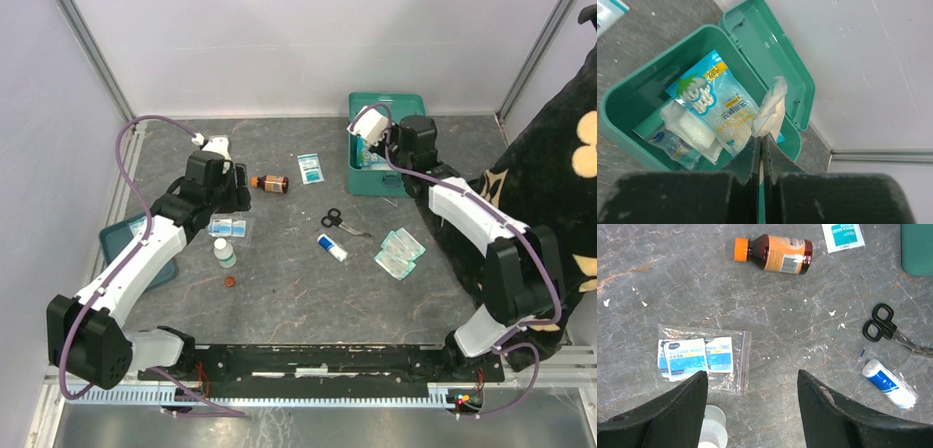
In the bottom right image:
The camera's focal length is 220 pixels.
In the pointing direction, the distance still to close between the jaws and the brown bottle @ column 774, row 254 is 18.6 cm.
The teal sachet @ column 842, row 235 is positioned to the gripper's right.
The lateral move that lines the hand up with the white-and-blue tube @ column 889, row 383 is 19.4 cm right.
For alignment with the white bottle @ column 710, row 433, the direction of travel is left.
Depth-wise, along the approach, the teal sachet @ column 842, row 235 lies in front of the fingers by 26.0 cm.
